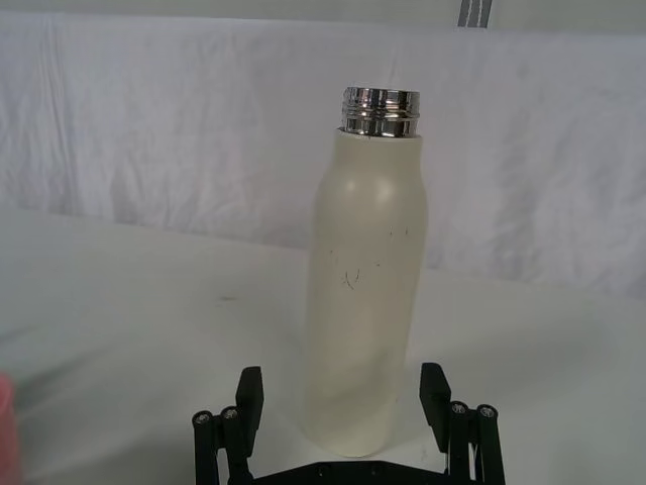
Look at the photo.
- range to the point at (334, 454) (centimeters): 25.6
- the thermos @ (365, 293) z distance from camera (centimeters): 17.9
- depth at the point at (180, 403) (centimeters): 29.3
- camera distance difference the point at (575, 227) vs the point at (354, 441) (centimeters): 31.8
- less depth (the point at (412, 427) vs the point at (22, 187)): point at (412, 427)
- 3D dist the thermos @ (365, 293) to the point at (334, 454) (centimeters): 13.7
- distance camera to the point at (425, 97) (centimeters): 53.2
